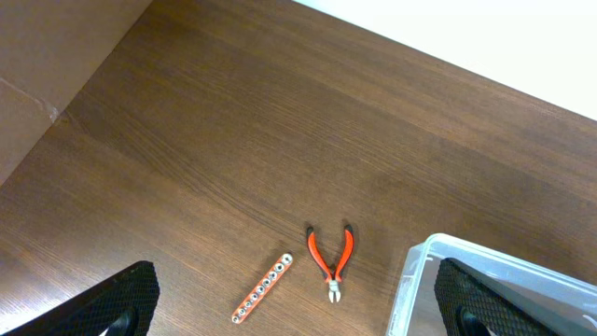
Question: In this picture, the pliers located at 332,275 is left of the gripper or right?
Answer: right

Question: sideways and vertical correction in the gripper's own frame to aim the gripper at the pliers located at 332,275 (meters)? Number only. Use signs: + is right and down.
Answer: (0.049, 0.264)

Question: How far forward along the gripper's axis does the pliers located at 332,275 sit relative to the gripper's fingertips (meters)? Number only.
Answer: 0.258

